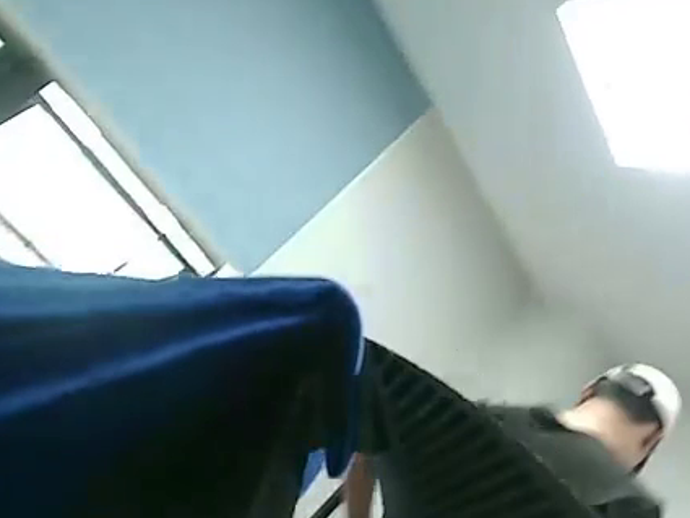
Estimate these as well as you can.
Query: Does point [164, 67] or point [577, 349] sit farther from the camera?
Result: point [577, 349]
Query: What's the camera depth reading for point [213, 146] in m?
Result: 2.54
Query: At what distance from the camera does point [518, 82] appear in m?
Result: 2.56
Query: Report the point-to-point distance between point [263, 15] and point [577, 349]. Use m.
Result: 2.14
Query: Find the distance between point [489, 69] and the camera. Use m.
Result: 2.60
